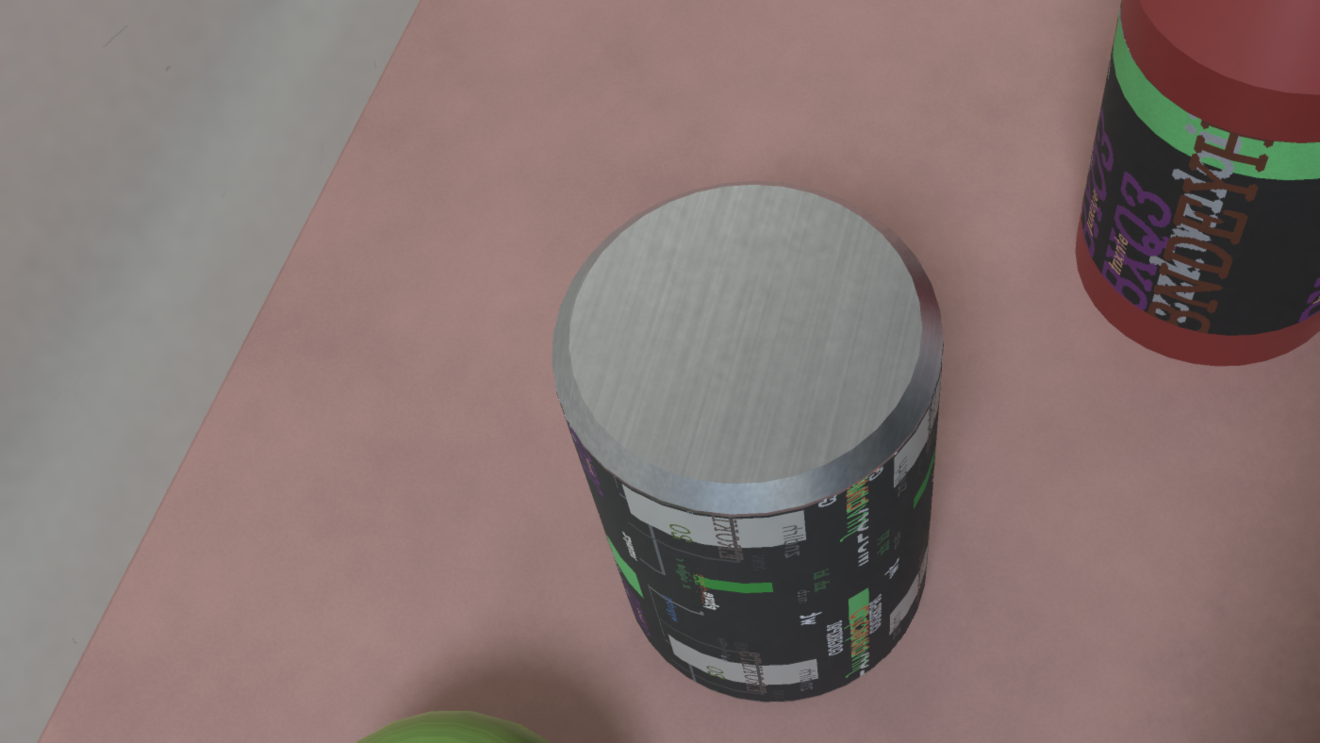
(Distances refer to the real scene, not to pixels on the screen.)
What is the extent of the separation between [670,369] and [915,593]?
10.2cm

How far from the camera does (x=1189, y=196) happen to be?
1.136 ft

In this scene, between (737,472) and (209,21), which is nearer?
(737,472)

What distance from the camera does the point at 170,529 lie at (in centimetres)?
40.8

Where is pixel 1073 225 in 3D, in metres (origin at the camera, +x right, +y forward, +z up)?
(0.113, 0.424, 0.040)

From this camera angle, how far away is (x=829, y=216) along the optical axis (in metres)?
0.30

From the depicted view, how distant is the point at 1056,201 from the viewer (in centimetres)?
42.8

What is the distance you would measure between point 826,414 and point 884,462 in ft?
0.04

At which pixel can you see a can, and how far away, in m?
(758, 431), 0.277 m

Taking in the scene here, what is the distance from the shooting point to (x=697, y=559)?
29.5cm

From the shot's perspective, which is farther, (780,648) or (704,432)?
(780,648)

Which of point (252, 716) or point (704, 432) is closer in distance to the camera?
point (704, 432)

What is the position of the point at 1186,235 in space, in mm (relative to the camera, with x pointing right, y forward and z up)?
(122, 357, 31)

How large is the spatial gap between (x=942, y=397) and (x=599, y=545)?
0.10 meters

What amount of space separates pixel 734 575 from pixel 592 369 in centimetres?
4.9

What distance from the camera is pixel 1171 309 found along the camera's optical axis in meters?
0.38

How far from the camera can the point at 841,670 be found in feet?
1.15

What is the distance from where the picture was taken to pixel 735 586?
11.91 inches
